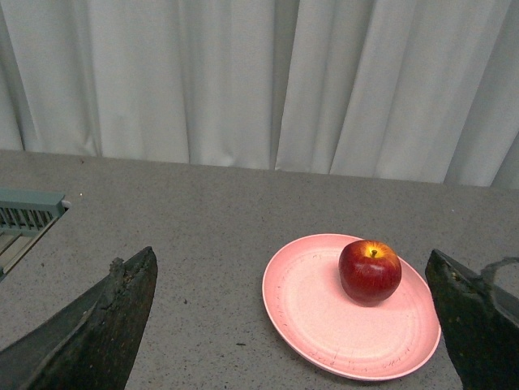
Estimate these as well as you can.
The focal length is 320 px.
- the plate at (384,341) horizontal side vs hand: Right.
- the apple alignment move from the gripper's centerline: 13 cm right, 20 cm down.
- fingertip advance needed to reach the plate: 17 cm.
- Vertical direction from the gripper axis to the plate in wrist view: Down.
